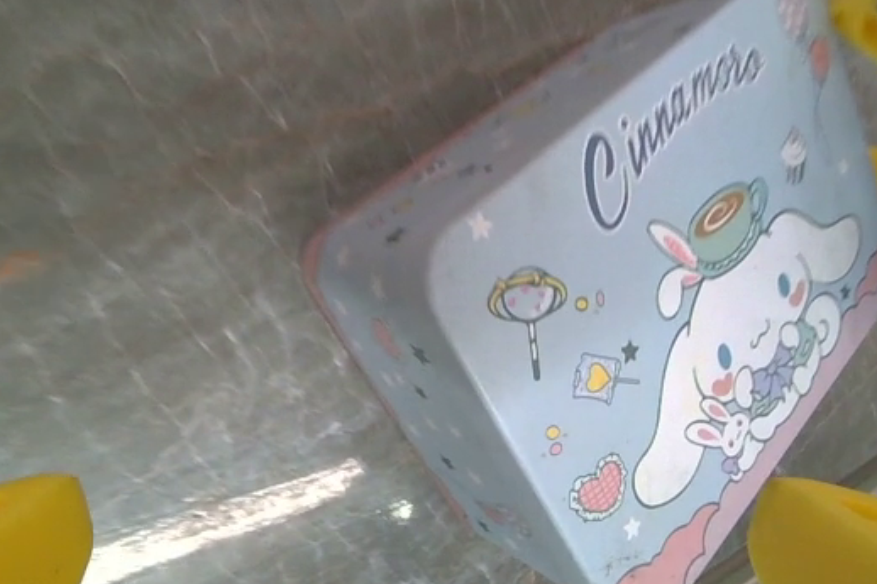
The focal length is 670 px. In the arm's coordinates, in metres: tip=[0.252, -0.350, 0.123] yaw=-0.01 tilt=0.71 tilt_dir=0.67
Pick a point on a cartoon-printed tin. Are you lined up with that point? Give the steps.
Cartoon-printed tin: at (608, 298)
Going straight down, the gripper lands at: (201, 379)
Offset right in the picture ≈ 0.076 m
Offset up in the picture ≈ 0.023 m
Picture right, in the arm's axes = (cos(yaw), sin(yaw)) = (cos(-0.01), sin(-0.01)) = (1.000, -0.010)
Picture up, in the arm's axes = (-sin(yaw), cos(yaw)) = (0.010, 1.000)
Move = offset right * picture right + offset up * picture up = 0.076 * (1.000, -0.010) + 0.023 * (0.010, 1.000) = (0.076, 0.022) m
New position = tip + move = (0.252, -0.350) + (0.076, 0.022) = (0.328, -0.328) m
Distance to move = sqrt(0.076^2 + 0.022^2) = 0.079 m
Lined up (within 0.02 m)? 0.079 >= 0.02, so no
